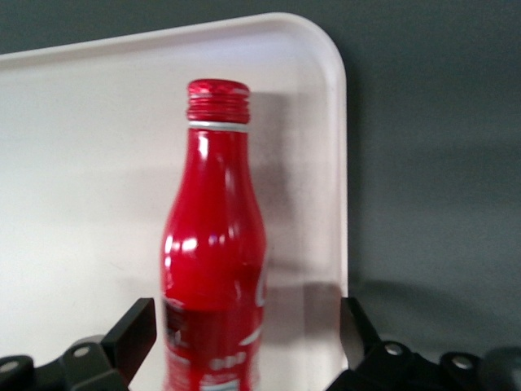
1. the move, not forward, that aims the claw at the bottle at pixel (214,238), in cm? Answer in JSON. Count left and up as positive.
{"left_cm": 1.3, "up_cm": 3.6}
